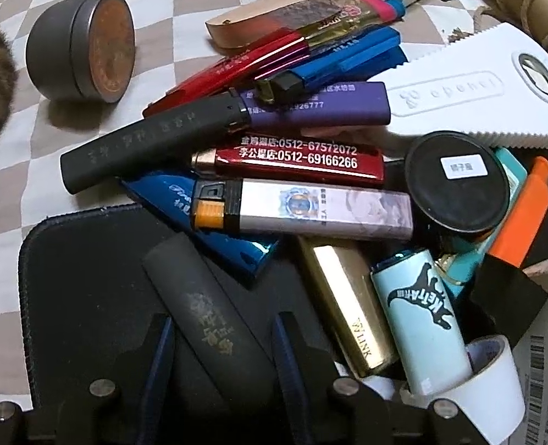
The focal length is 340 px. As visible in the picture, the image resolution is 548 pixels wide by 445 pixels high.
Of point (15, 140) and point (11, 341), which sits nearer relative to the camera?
point (11, 341)

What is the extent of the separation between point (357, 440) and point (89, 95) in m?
0.156

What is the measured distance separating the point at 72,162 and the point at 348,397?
0.125m

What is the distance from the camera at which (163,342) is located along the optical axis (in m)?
0.096

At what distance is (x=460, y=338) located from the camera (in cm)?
10.2

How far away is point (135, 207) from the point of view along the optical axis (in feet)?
0.416

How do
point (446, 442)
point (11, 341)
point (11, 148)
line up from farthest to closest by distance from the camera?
1. point (11, 148)
2. point (11, 341)
3. point (446, 442)

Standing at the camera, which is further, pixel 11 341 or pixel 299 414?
pixel 11 341

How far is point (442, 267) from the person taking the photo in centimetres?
12.3

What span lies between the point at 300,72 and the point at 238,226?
0.067 meters

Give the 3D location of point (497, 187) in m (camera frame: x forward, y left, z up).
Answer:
(0.114, -0.090, 0.015)

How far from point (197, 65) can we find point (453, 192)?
131 mm

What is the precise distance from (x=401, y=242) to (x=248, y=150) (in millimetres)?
69

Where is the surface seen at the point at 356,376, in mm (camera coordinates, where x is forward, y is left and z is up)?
(111, -31, -54)

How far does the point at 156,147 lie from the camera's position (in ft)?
0.395

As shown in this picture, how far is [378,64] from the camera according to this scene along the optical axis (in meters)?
0.141

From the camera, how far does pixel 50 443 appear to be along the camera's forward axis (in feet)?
0.176

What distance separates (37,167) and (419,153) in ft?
0.555

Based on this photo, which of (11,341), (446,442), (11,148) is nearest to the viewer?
(446,442)

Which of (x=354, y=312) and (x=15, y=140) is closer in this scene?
(x=354, y=312)

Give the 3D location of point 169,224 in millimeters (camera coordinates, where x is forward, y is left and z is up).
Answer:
(126, 40, -1)

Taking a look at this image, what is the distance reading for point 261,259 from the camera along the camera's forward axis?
11.7 centimetres

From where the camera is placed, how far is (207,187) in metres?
0.112
